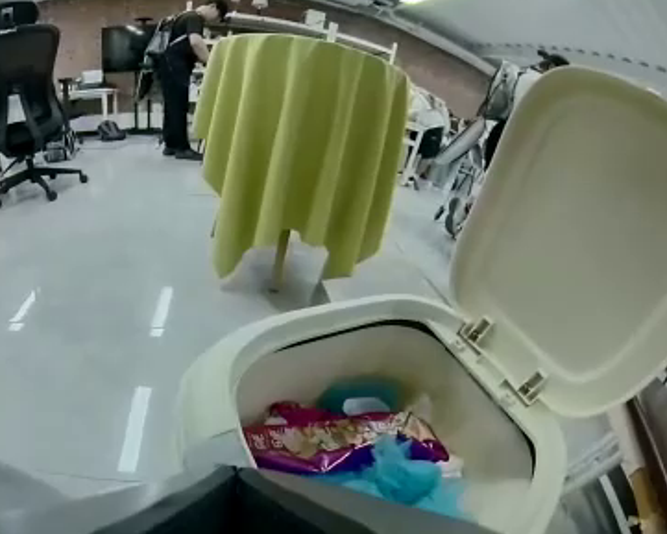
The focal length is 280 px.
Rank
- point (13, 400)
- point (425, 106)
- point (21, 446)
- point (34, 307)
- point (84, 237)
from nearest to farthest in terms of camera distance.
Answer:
1. point (21, 446)
2. point (13, 400)
3. point (34, 307)
4. point (84, 237)
5. point (425, 106)

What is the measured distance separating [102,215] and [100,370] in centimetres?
101.4

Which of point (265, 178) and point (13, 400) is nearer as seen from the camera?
point (13, 400)

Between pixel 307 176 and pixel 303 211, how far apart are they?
0.09 metres

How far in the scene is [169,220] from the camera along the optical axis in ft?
3.88

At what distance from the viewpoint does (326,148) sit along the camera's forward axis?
70.5 cm

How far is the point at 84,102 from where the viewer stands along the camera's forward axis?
10.358 ft

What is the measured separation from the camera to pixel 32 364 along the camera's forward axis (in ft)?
1.26

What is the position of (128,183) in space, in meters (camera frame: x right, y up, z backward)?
(-1.292, 0.635, -1.550)

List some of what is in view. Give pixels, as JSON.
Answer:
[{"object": "trash bin", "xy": [215, 400]}]

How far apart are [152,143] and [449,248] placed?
11.194 feet

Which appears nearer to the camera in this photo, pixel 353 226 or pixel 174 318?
pixel 174 318

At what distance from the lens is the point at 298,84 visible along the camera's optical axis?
62.9 cm

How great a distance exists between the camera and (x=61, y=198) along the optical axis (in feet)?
3.87

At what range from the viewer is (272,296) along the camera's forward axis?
0.90m

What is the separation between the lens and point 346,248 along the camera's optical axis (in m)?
0.86

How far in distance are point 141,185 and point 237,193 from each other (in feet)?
4.30

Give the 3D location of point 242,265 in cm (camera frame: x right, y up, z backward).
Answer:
(-32.9, 1.5, -100.9)
